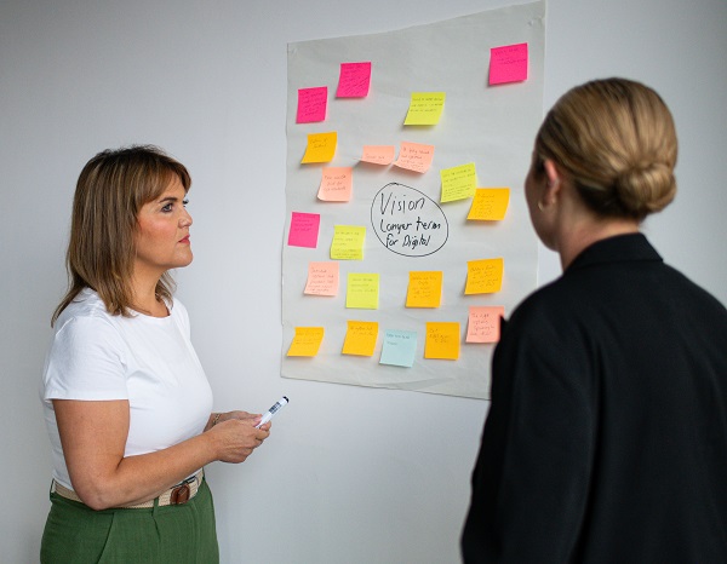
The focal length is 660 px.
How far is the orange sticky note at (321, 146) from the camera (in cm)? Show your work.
Edge pixels: (305, 147), (336, 147)
Physical span ≈ 8.8 cm
Apparent span = 336 - 305 = 31 px
Distance = focal length × physical span / apparent span = 660 × 8.8 / 31 = 187.4 cm
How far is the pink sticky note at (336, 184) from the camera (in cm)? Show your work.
Edge pixels: (334, 167), (334, 202)
Physical span ≈ 10.0 cm
Apparent span = 202 - 167 = 35 px
Distance = focal length × physical span / apparent span = 660 × 10.0 / 35 = 188.6 cm
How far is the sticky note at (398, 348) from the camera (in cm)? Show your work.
Edge pixels: (401, 330), (395, 366)
Physical span ≈ 9.9 cm
Apparent span = √((401 - 395)² + (366 - 330)²) = 36 px
Distance = focal length × physical span / apparent span = 660 × 9.9 / 36 = 181.5 cm
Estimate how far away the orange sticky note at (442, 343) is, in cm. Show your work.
Edge pixels: (442, 321), (442, 360)
Physical span ≈ 9.9 cm
Apparent span = 360 - 321 = 39 px
Distance = focal length × physical span / apparent span = 660 × 9.9 / 39 = 167.5 cm
